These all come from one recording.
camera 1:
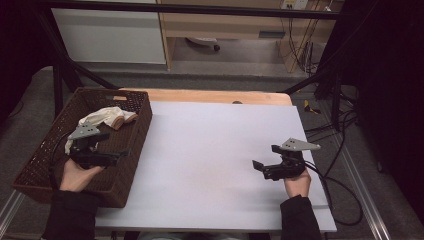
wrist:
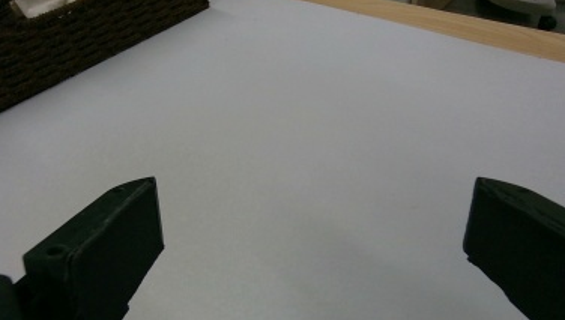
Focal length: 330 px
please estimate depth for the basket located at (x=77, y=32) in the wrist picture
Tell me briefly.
Looks like 14.3 inches.
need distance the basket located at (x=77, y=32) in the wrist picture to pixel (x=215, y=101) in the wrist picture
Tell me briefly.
Approximately 7.5 inches.
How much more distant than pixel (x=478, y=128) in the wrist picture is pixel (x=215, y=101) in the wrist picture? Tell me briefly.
About 2.5 inches further away.
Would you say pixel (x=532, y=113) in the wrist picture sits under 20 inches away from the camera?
yes
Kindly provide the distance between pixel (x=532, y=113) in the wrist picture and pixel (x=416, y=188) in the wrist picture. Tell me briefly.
About 4.9 inches apart.
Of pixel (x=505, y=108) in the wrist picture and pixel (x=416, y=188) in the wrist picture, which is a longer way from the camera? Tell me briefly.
I think pixel (x=505, y=108) in the wrist picture.
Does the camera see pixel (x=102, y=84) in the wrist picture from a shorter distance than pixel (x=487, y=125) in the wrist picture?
no
